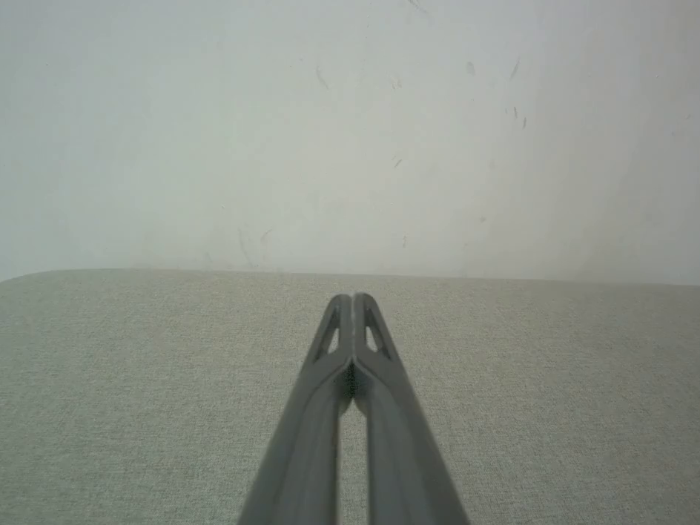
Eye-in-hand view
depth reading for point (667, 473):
23 cm
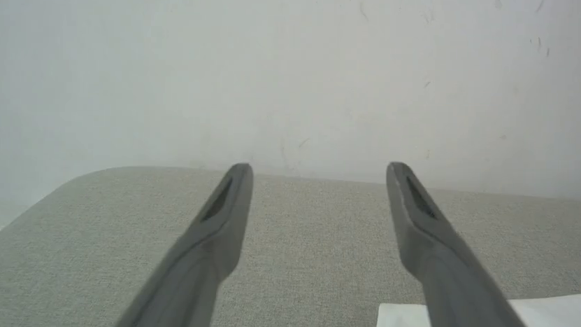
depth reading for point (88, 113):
65 cm
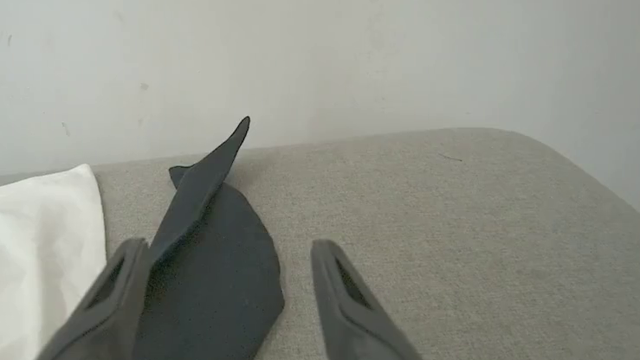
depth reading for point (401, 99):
62 cm
